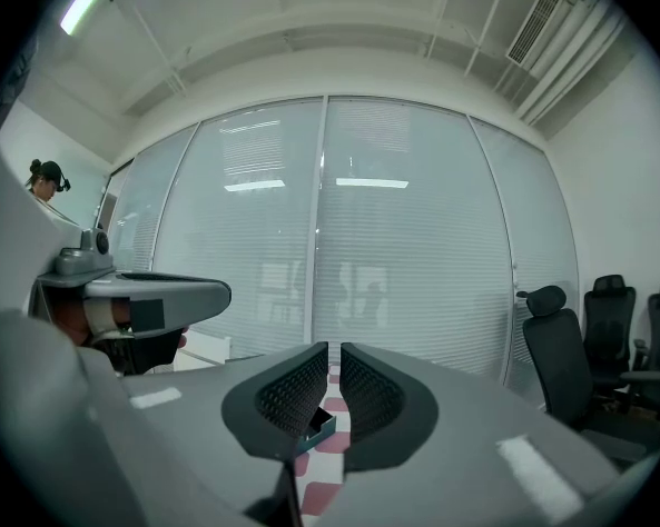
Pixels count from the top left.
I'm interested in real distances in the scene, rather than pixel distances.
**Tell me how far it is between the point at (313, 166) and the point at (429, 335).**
98 cm.

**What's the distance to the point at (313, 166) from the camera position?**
79 cm.

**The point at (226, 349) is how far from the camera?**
57 cm.

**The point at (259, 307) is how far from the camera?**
70 cm.

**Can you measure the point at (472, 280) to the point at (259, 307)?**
99 cm.

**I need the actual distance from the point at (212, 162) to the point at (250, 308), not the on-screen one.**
95 cm.

